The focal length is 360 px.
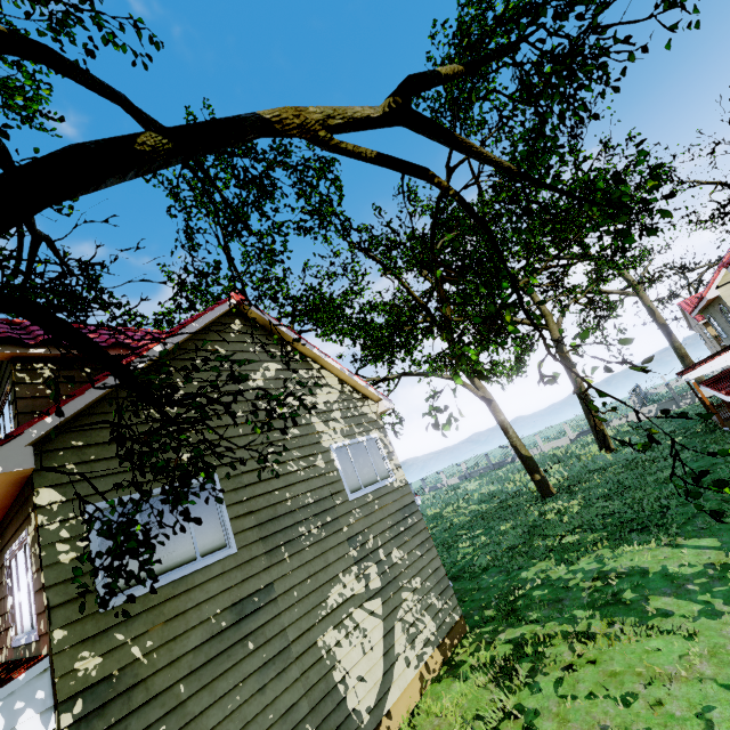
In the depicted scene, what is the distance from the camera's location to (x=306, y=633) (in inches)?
256

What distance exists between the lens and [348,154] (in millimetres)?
2404

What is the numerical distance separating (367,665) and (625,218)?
330 inches

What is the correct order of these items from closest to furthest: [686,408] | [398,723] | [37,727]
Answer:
[37,727], [398,723], [686,408]

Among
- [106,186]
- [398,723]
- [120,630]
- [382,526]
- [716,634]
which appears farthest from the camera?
[382,526]

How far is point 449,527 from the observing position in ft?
74.3

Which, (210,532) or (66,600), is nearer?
(66,600)

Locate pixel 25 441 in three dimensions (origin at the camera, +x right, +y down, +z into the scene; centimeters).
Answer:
(-450, 102, 484)

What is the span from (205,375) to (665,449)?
22095 mm

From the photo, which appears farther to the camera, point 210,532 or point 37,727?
point 210,532

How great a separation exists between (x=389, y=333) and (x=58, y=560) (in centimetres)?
2140

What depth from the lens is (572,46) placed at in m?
3.53

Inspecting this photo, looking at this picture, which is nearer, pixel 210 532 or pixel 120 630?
pixel 120 630

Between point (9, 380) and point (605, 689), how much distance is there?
35.1ft

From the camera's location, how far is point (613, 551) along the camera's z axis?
10.4 meters

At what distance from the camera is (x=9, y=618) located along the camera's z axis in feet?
19.1

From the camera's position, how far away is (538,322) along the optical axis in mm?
3580

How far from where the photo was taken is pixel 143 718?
4582 millimetres

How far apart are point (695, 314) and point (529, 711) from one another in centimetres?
2696

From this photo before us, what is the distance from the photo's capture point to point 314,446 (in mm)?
8734

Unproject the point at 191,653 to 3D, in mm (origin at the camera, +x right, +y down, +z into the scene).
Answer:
(-2493, 4127, 5230)

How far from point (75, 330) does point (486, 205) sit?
23.4 meters

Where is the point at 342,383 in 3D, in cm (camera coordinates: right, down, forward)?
(-65, 55, 1066)
